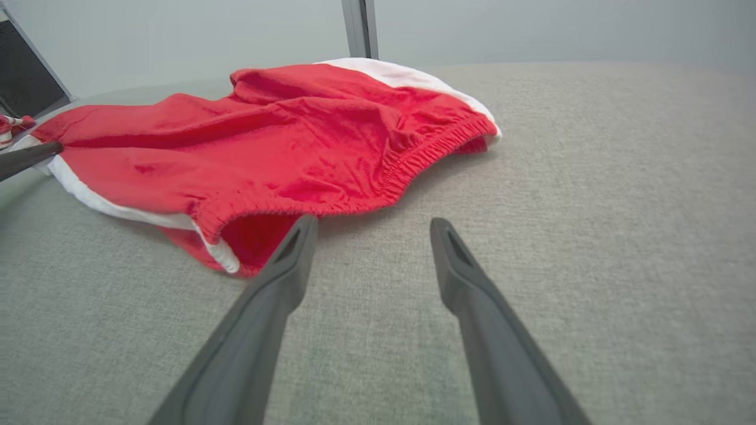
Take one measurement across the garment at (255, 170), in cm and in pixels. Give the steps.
Actual size ≈ 27.7 cm
Opposite edges: (93, 208), (491, 116)
Size in the image = sqrt((491 - 93)^2 + (208 - 116)^2) = 408 px
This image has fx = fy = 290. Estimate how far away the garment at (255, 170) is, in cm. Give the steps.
Depth = focal length * actual size / size in the image = 290 * 27.7 / 408 = 19.7 cm
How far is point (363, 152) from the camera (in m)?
0.195
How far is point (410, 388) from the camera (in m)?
0.116
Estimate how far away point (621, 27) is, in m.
0.518
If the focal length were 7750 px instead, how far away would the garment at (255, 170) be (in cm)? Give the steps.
Depth = focal length * actual size / size in the image = 7750 * 27.7 / 408 = 526.2 cm
